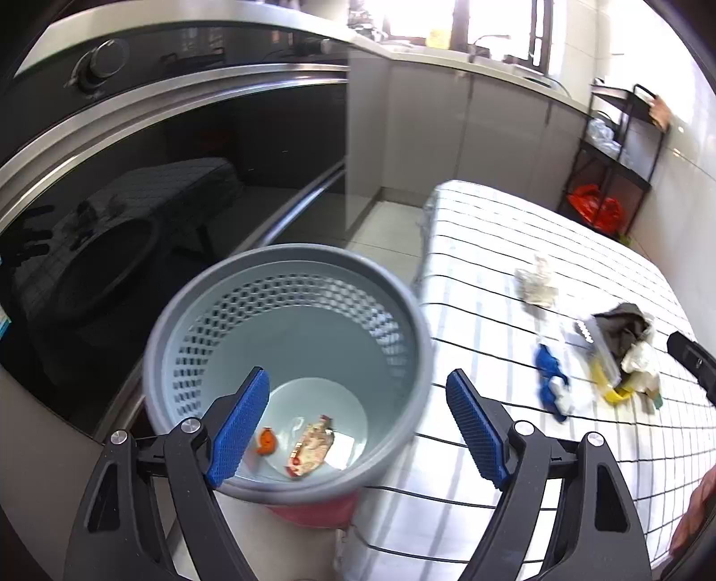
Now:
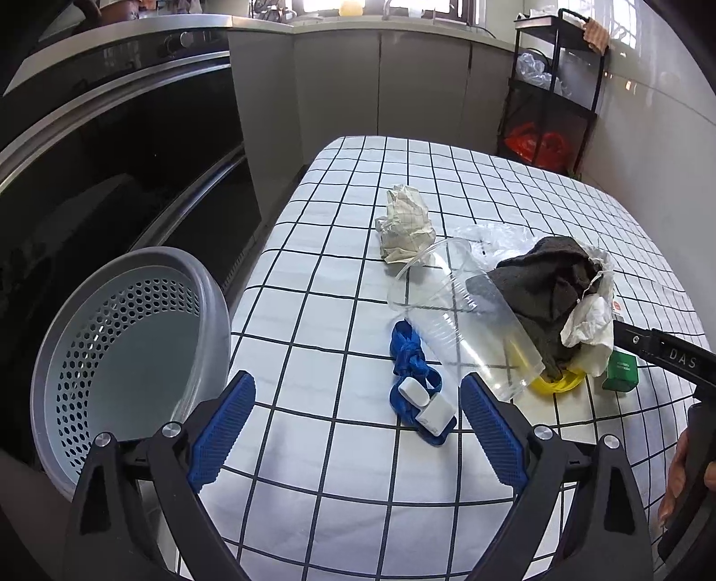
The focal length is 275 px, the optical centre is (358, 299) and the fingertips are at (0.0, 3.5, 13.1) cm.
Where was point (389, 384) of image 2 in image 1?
[537, 384]
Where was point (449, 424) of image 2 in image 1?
[568, 410]
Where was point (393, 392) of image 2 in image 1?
[543, 388]
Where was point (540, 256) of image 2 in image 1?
[619, 314]
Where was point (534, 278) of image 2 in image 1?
[613, 327]
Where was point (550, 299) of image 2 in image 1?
[619, 341]
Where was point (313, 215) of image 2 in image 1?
[461, 252]
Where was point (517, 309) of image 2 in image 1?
[603, 345]
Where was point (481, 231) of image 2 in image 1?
[572, 288]
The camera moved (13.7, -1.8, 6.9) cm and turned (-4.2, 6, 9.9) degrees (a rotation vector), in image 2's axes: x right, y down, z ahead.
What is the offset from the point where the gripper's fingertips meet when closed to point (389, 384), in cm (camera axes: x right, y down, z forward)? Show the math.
Match in image 1: (537, 384)
Lens distortion: too large to triangulate
Depth ≈ 16.8 cm
Right of the camera ≈ 2.0 cm
Down from the camera ≈ 5.4 cm
Offset = (right, down, depth) - fingertips = (2.0, 5.4, 16.8) - (0.0, 3.5, 13.1) = (2.0, 1.9, 3.7) cm
If I closed now, would that point be between the fingertips? no
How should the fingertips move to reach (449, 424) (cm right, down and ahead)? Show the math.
Match in image 1: (568, 410)
Lens distortion: too large to triangulate
Depth ≈ 14.1 cm
Right of the camera ≈ 5.3 cm
Down from the camera ≈ 7.3 cm
Offset = (right, down, depth) - fingertips = (5.3, 7.3, 14.1) - (0.0, 3.5, 13.1) = (5.3, 3.8, 1.0) cm
If I closed now, would that point be between the fingertips? no
